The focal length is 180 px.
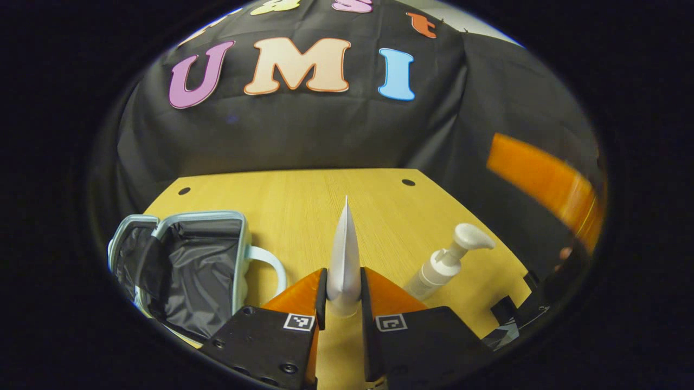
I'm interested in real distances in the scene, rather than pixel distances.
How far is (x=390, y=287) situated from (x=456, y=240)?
0.273 feet

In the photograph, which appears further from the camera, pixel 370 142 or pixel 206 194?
pixel 370 142

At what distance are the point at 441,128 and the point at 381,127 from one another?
32.6cm

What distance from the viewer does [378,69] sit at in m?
0.462

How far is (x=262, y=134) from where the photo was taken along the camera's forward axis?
0.513 meters

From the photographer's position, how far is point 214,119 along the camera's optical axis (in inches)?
16.05

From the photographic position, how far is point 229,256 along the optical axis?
0.256 m

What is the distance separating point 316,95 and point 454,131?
66.3 cm

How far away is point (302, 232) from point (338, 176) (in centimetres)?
31.1

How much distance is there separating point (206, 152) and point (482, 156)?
3.801 feet

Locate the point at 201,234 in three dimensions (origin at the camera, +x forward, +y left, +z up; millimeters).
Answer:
(250, 290, -81)

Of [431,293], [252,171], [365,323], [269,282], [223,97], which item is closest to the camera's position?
[365,323]

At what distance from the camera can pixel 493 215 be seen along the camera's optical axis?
0.581 meters

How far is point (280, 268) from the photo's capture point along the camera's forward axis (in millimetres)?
221

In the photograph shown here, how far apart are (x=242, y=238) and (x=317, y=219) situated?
198 millimetres

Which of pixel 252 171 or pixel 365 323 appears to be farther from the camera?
pixel 252 171

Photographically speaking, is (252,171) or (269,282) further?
(252,171)

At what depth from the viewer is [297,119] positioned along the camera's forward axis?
1.702 feet

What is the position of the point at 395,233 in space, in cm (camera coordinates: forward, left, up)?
(38.3, -11.3, -9.1)

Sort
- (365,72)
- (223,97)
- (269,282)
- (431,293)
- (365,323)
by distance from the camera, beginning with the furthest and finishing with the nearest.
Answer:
(365,72) > (223,97) > (269,282) > (431,293) > (365,323)

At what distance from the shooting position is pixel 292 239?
0.338 m

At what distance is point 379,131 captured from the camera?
24.56 inches

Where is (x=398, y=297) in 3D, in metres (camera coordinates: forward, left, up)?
(0.087, -0.032, -0.069)
